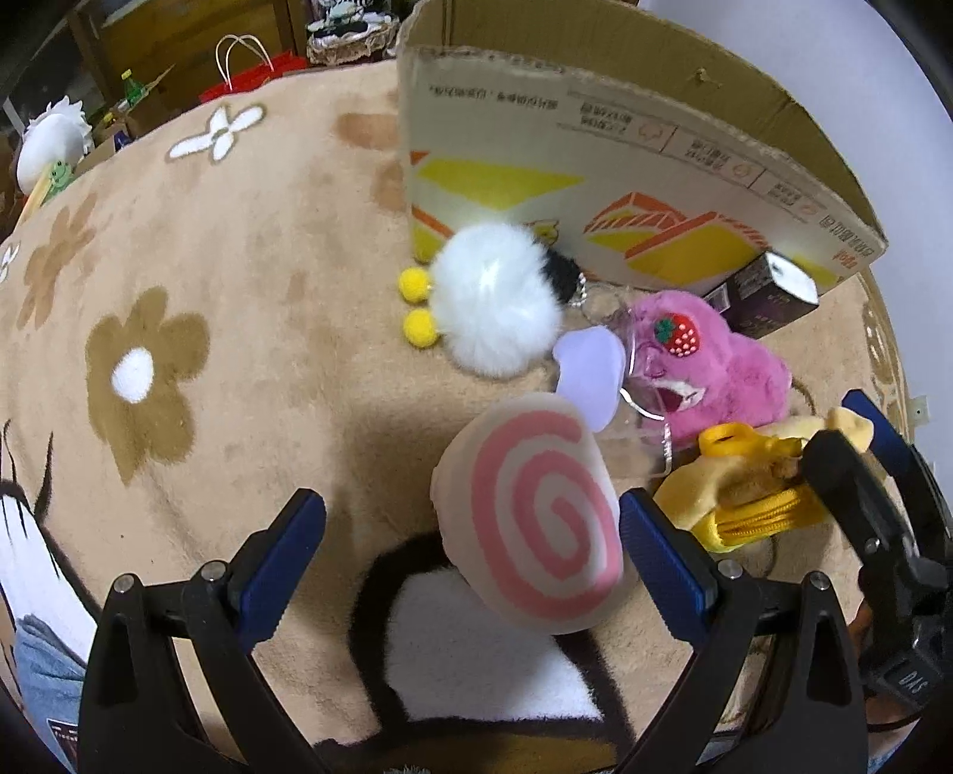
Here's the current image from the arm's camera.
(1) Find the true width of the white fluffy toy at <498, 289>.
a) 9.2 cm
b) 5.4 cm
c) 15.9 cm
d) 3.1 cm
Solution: b)
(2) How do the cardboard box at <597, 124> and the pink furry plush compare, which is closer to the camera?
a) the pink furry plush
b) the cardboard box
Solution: b)
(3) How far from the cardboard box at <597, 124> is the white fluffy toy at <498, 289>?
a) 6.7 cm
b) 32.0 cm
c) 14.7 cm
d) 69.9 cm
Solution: a)
